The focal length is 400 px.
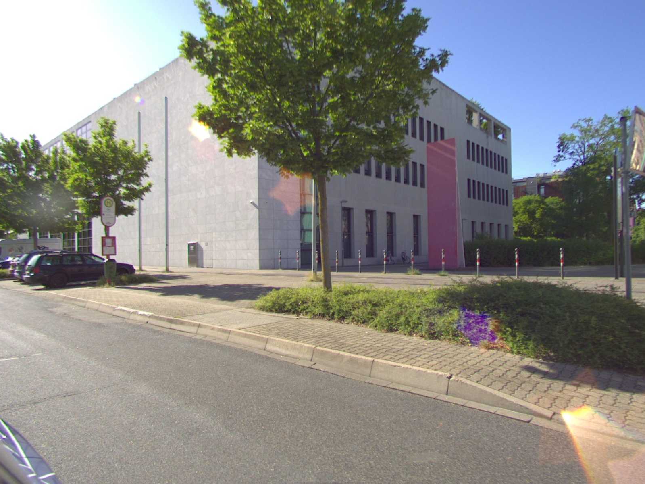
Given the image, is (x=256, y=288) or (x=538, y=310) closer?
(x=538, y=310)

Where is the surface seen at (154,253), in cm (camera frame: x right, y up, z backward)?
(-1367, -90, -3311)

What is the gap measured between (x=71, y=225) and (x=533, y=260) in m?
31.7

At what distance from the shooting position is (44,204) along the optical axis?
23496 millimetres

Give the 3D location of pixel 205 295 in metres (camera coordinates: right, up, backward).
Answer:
(-3.57, -1.60, -12.44)

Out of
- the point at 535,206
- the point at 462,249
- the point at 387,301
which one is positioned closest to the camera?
the point at 387,301

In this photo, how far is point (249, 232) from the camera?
969 inches

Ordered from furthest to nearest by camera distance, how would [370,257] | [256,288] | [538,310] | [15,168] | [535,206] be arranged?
[535,206], [370,257], [15,168], [256,288], [538,310]

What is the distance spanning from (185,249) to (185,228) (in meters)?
1.55

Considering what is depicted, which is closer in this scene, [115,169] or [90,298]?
[90,298]

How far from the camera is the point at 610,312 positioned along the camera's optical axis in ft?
16.4

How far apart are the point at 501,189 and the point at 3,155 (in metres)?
54.3

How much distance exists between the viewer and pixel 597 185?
1627 inches

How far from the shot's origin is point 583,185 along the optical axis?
41827 mm

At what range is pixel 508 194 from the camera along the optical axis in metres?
57.8

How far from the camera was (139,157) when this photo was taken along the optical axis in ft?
59.4

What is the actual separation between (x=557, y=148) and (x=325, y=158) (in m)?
48.2

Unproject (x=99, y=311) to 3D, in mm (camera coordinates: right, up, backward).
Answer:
(-5855, -1779, -10764)

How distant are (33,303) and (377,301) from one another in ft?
39.0

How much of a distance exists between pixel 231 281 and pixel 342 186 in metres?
14.8

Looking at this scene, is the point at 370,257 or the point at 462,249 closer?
the point at 462,249

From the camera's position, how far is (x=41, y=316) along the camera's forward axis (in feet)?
32.6

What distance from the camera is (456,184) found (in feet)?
71.8
